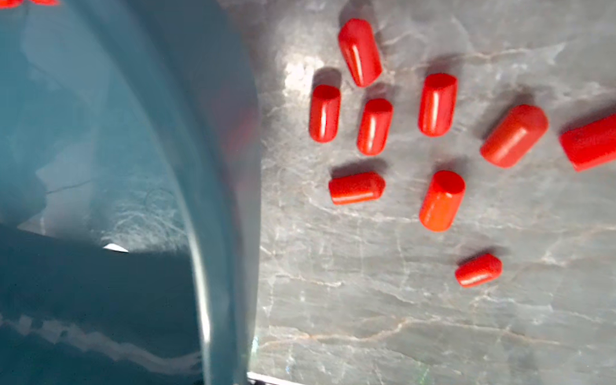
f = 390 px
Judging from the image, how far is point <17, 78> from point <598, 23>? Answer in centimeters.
16.8
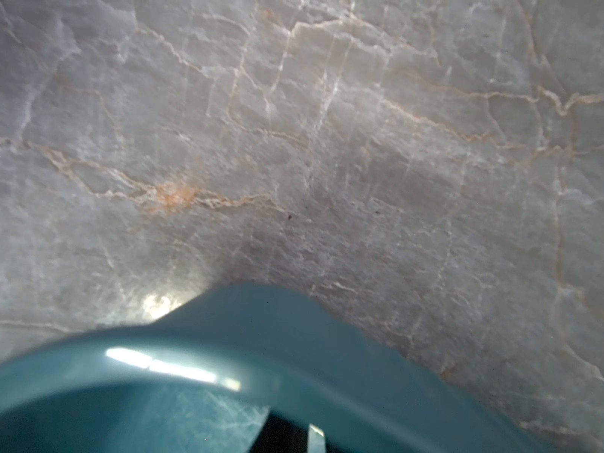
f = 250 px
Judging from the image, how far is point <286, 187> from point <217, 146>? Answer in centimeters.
2.9
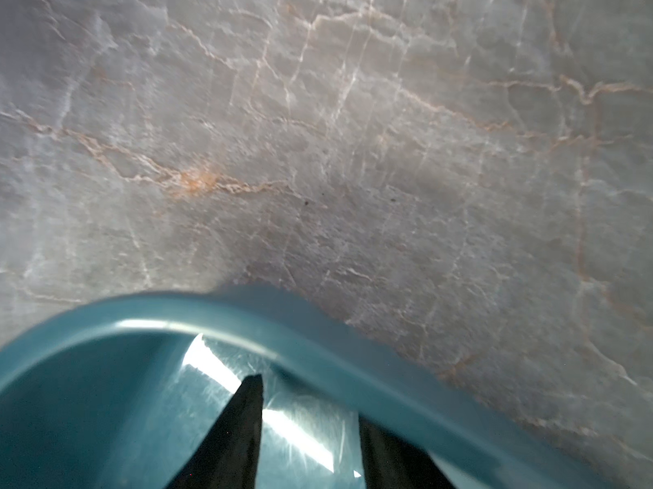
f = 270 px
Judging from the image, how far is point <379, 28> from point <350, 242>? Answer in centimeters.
7.5
